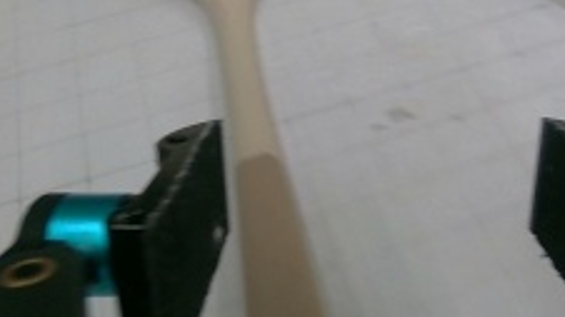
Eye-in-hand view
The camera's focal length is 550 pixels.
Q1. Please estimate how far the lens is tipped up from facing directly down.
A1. 32 deg

